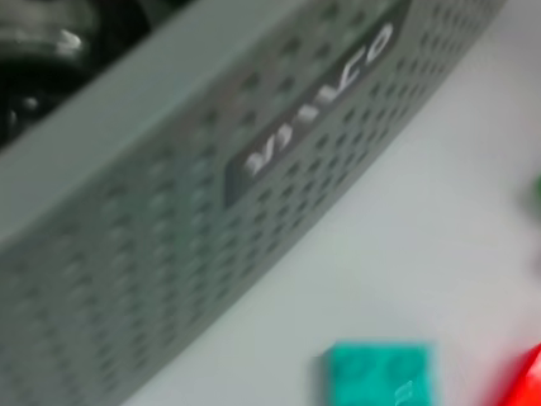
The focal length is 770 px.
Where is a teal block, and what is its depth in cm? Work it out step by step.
Pixel: (379, 395)
Edges: (319, 395), (433, 395)
Size in the image = 433 − 319 = 114 px
Actual size ≈ 3.5 cm
Distance from the camera = focal length × actual size / size in the image = 770 × 3.5 / 114 = 23.6 cm
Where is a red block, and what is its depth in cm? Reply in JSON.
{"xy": [540, 395], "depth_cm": 24.1}
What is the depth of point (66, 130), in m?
0.101
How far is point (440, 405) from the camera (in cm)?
25.2
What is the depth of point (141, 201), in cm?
13.5
